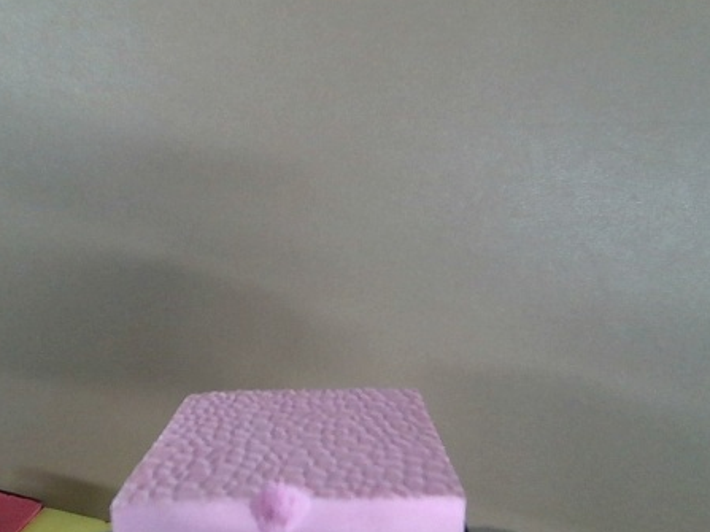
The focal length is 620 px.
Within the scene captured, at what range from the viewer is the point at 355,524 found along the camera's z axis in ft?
0.345

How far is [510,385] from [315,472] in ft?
0.758

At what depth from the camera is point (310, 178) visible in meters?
0.313

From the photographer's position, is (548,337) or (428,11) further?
(548,337)

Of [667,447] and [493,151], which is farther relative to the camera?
[667,447]

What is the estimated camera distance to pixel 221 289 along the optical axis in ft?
1.056

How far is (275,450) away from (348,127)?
8.42 inches

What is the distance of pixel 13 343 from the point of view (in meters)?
0.328

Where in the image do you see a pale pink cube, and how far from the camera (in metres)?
[296, 494], 0.106 metres

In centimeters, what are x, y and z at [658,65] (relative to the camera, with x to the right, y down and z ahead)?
(14.9, -9.9, 30.3)

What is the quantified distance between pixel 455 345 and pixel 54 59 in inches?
9.93

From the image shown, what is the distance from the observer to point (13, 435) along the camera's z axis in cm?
33.6

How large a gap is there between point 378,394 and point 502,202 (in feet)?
0.598

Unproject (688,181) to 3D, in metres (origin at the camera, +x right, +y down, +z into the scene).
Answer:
(0.168, -0.042, 0.310)

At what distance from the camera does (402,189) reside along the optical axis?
1.028 ft

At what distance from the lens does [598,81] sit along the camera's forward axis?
0.998ft

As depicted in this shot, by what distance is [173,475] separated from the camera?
0.114 m
